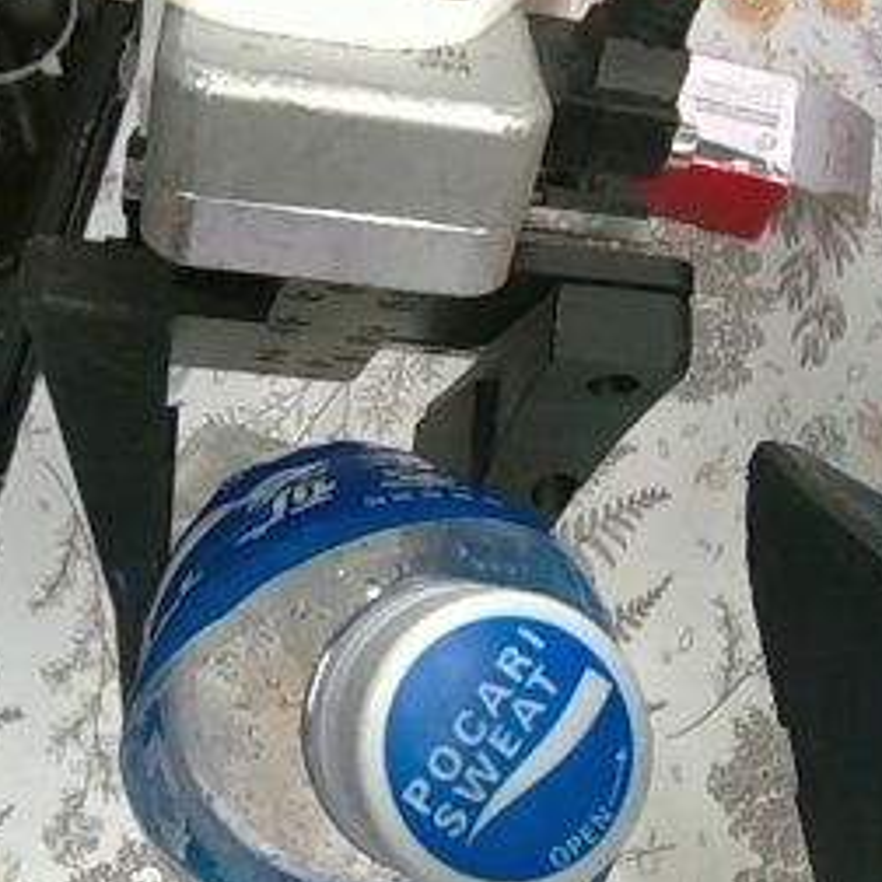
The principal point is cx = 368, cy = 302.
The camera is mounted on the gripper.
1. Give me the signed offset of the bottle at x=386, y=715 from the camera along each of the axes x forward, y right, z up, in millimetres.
126, 2, -38
